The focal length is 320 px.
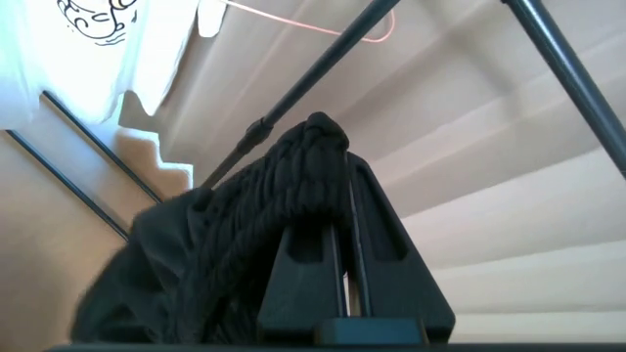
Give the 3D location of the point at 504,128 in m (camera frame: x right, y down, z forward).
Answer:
(0.323, -0.084, 0.532)

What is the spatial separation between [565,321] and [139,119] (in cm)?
137.1

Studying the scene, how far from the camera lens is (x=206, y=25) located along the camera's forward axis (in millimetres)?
661

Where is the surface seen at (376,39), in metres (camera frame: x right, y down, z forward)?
(0.112, -0.245, 0.557)

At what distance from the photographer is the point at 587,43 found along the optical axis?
16.02 inches

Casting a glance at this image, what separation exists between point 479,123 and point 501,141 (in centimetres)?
5.1

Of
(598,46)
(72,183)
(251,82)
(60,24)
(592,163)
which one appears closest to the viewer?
(598,46)

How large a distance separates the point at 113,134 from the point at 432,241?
115.8 cm

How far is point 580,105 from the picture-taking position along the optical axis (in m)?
0.29

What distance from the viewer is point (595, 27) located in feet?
1.30

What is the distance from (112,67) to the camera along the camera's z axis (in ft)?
2.30

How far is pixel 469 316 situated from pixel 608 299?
313 millimetres

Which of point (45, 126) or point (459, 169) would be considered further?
point (45, 126)

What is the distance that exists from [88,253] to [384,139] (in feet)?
3.25

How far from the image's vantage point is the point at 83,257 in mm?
993

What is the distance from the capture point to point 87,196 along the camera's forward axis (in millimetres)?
1052

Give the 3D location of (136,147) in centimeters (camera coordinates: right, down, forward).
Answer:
(-67.7, -12.0, 121.0)

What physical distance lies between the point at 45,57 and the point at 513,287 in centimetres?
113.9

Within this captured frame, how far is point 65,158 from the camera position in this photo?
105.5cm

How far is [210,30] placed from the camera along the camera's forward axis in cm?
66.8

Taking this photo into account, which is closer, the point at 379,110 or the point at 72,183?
the point at 379,110

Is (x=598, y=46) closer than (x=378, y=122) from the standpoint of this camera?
Yes

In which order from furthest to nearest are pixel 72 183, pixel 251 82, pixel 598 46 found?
pixel 72 183
pixel 251 82
pixel 598 46
